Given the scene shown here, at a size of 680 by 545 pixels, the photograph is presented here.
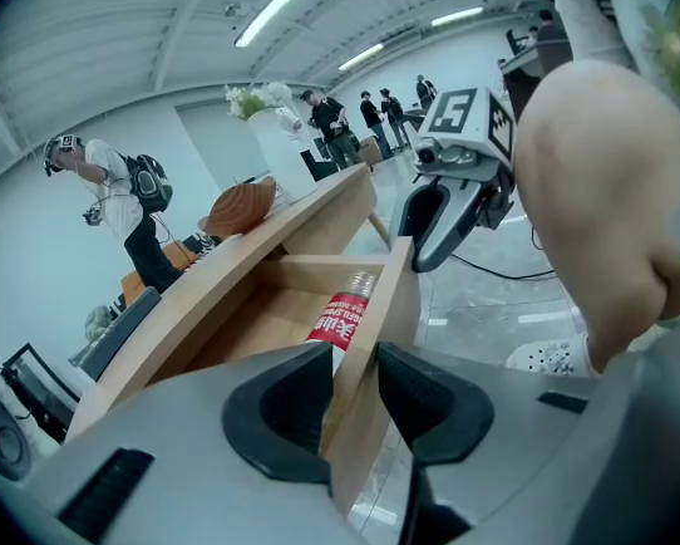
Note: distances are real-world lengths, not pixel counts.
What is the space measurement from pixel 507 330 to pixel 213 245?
2.314 m

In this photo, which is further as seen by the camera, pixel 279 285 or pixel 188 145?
pixel 188 145

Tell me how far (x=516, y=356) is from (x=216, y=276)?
0.580 metres

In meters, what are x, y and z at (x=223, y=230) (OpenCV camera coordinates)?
(-0.267, -0.091, 0.392)

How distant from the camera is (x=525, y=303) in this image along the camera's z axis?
15.24 inches

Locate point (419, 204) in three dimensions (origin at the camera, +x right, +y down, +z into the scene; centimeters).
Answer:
(9.1, -7.8, 19.7)

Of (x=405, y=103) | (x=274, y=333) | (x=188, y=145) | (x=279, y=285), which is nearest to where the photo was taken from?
(x=274, y=333)

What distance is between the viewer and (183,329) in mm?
158

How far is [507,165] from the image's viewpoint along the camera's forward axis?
0.416 ft

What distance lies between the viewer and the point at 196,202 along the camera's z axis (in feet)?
6.917

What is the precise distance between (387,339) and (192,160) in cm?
322.7

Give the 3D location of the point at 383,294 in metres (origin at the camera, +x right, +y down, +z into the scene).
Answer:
(0.028, 0.015, 0.123)

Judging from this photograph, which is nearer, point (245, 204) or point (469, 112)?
point (469, 112)

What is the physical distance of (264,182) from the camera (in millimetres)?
399

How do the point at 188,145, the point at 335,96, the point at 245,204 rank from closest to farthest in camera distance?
the point at 245,204, the point at 188,145, the point at 335,96

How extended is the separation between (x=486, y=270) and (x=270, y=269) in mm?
649

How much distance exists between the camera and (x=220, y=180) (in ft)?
7.882

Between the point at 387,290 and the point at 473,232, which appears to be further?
the point at 473,232

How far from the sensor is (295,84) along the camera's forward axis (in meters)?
3.218

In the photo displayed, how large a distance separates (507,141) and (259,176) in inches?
141.93

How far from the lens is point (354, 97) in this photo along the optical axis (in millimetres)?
3876

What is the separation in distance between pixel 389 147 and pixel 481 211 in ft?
15.479

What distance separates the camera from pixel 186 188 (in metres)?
1.984
